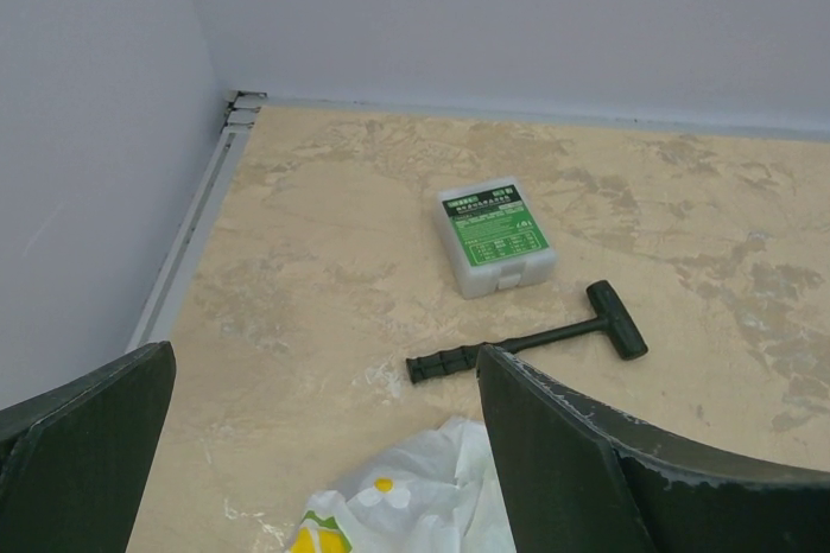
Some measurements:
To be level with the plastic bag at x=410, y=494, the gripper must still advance 1 inch.
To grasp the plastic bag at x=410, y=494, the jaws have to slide right.
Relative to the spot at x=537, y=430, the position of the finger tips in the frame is higher.
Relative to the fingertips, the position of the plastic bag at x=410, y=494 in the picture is lower.
